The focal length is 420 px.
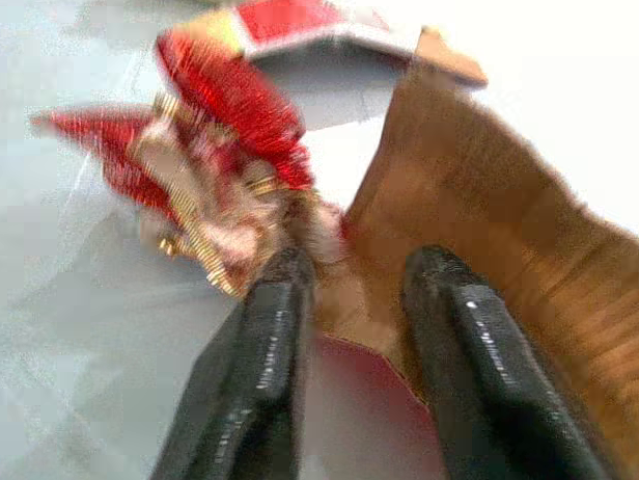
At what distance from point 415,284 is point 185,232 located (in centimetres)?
6.6

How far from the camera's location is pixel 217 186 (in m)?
0.11

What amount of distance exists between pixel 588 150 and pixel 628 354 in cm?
15.2

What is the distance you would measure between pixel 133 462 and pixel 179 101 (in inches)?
3.58

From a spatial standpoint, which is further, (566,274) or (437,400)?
(566,274)

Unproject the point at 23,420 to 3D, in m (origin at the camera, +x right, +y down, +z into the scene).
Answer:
(-0.068, 0.041, 0.098)

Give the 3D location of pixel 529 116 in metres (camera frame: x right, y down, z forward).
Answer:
(0.112, -0.065, 0.222)

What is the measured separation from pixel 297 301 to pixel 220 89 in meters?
0.07

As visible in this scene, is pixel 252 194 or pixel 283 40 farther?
pixel 283 40

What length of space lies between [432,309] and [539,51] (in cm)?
27.6

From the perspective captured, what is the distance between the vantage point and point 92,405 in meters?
0.10

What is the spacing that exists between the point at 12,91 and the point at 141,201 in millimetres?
115

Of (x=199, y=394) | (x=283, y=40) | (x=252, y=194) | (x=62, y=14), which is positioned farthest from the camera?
(x=62, y=14)

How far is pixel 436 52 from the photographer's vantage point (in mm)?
234

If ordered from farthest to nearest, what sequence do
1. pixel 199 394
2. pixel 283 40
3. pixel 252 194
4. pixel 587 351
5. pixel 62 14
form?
1. pixel 62 14
2. pixel 283 40
3. pixel 252 194
4. pixel 587 351
5. pixel 199 394

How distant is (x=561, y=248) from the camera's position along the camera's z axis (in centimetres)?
9.8

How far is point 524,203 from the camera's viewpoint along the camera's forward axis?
10.4 cm

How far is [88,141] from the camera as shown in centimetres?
11.4

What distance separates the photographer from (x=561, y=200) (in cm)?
9.8

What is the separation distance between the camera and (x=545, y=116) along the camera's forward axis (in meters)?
0.22

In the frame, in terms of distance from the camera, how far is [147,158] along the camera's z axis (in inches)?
4.38

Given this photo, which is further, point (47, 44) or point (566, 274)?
point (47, 44)

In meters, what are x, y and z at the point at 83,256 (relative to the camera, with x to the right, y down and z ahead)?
(-0.073, 0.005, 0.130)
